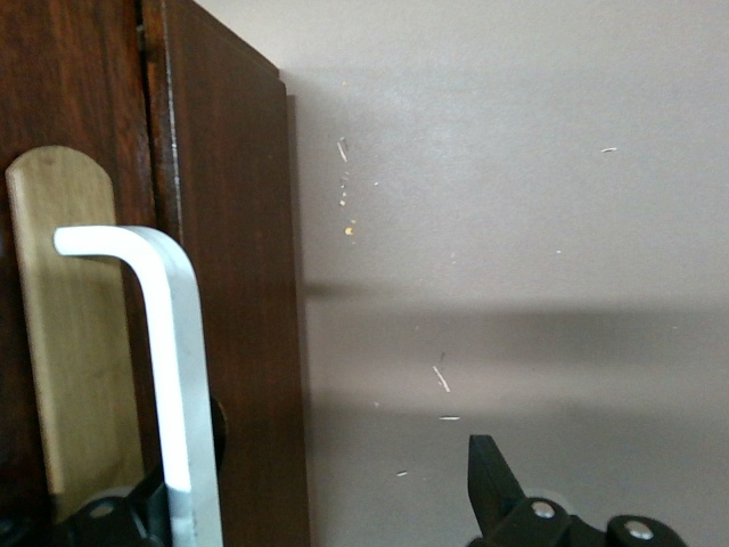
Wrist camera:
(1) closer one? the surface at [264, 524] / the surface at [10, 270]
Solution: The nearer to the camera, of the surface at [264, 524] and the surface at [10, 270], is the surface at [10, 270].
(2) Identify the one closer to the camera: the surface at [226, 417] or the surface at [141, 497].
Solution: From the camera's viewpoint, the closer of the surface at [226, 417] and the surface at [141, 497] is the surface at [141, 497].
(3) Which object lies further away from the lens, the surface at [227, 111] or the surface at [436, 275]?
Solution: Seen from the camera, of the surface at [227, 111] and the surface at [436, 275] the further one is the surface at [436, 275].
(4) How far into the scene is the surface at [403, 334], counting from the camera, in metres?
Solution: The surface at [403, 334] has a depth from the camera of 0.254 m.
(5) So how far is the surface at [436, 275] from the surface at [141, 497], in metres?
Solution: The direct distance between the surface at [436, 275] and the surface at [141, 497] works out to 0.173 m.
